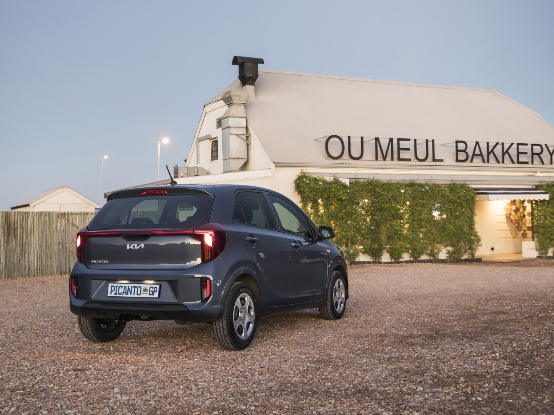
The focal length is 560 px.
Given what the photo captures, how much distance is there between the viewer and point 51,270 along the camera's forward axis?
49.2ft

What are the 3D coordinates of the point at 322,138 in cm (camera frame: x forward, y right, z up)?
(2142, 174, 263)

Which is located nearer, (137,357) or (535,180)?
(137,357)

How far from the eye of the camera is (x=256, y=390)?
14.2 ft

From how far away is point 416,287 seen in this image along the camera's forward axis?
1215 centimetres

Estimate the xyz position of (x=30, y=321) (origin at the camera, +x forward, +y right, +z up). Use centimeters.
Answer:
(800, -351, -162)

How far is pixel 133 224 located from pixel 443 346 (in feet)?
11.1

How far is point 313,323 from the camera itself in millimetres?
7394

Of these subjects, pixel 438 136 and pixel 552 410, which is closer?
pixel 552 410

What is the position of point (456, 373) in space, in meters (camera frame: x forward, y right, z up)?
(4.70, 1.49, -1.38)

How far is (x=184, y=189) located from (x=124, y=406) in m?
2.32

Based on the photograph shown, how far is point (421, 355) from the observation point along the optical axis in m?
5.41

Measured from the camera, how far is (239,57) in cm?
2390

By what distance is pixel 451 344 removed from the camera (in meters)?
5.92

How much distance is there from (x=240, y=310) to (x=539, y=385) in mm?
2748

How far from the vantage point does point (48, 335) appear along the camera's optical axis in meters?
6.81

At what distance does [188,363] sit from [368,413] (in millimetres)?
2055

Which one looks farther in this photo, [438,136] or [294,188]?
[438,136]

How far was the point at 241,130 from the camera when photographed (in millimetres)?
22030

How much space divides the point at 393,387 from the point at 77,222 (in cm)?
1266

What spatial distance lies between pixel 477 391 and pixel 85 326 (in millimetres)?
3972

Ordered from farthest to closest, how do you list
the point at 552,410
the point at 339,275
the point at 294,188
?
the point at 294,188 > the point at 339,275 > the point at 552,410

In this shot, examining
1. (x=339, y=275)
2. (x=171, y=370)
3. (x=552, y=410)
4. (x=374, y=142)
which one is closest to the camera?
(x=552, y=410)
